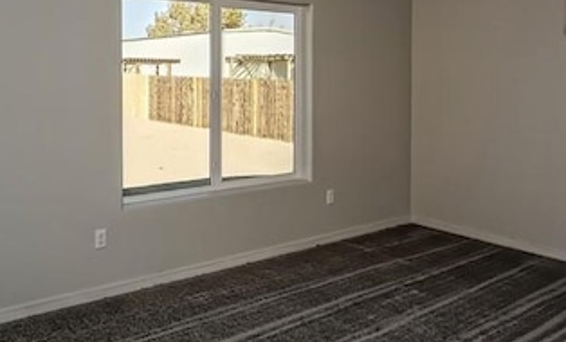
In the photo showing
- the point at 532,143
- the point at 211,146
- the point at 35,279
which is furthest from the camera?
the point at 532,143

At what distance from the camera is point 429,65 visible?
5.50 m

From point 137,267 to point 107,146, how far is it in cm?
87

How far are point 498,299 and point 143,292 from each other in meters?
2.30

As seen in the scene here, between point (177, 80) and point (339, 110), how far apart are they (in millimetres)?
1626

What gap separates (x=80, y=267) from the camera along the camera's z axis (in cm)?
337

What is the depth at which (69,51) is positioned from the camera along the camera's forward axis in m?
3.13

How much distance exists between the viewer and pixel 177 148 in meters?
4.02

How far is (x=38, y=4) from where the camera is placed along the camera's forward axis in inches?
116

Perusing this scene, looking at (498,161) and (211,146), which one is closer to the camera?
(211,146)

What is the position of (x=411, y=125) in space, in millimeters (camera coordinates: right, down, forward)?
(1213, -472, 5696)

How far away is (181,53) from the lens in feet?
12.9

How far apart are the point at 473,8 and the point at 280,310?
3285 mm

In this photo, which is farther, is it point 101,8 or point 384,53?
point 384,53

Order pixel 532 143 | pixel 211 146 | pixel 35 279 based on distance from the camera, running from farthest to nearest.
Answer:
pixel 532 143 → pixel 211 146 → pixel 35 279

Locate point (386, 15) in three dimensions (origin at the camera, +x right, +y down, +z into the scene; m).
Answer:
(0.93, -1.47, 5.29)

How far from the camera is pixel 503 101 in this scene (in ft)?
16.7

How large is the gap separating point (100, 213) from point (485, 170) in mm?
3454

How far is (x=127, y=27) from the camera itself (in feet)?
11.4

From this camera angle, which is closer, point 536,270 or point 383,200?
point 536,270

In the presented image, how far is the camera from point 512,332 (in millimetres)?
3468

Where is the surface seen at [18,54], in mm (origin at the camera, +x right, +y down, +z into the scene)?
(-1526, -669, 2904)

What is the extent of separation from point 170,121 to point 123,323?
1.48 m
